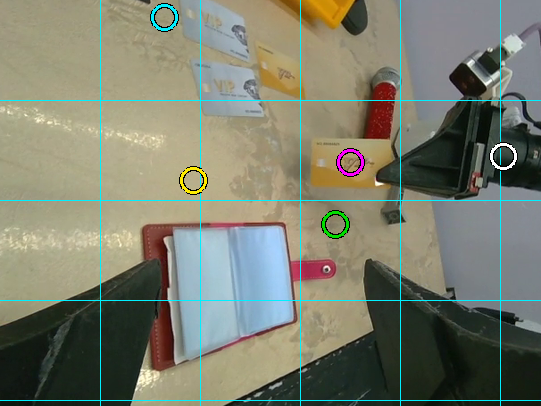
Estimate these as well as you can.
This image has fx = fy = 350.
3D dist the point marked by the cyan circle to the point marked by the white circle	34.4 cm
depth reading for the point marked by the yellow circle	29.6 cm
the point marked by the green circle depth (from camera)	45.1 cm
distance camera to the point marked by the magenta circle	37.5 cm
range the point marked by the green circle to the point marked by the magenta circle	10.4 cm
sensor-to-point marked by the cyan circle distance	30.7 cm
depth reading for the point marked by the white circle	33.4 cm
